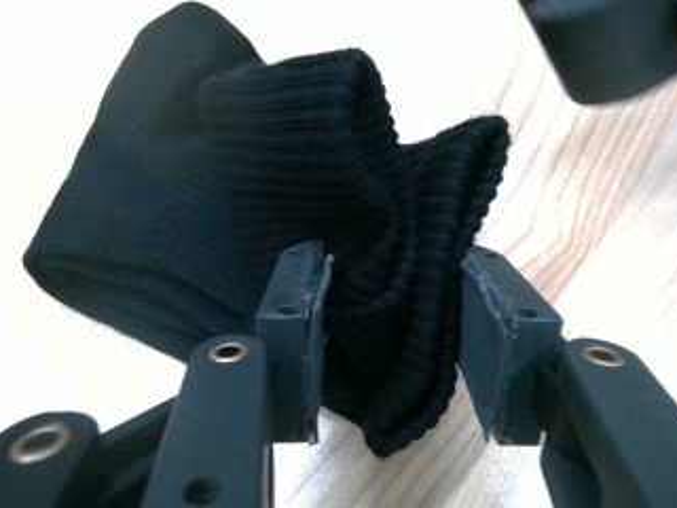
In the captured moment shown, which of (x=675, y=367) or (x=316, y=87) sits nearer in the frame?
(x=316, y=87)

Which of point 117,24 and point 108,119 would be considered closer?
point 108,119

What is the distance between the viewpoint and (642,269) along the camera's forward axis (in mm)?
132

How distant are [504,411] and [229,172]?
3.03 inches

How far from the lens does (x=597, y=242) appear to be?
0.138 m

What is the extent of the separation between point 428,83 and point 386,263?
4.49 inches

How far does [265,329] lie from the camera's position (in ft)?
0.239

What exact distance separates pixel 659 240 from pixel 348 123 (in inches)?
4.26

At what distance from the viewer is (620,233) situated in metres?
0.139

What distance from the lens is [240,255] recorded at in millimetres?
117

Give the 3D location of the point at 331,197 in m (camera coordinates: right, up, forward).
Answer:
(-0.002, 0.012, 0.095)

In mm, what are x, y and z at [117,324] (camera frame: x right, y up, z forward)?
(-61, -20, 128)

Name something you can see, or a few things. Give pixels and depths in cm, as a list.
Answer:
- knit (318, 159): 9.2 cm

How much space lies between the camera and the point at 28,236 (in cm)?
16.2

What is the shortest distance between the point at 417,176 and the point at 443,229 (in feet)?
0.048

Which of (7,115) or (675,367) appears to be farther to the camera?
(7,115)

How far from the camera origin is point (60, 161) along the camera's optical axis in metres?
0.180

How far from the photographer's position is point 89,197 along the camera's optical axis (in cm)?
12.9
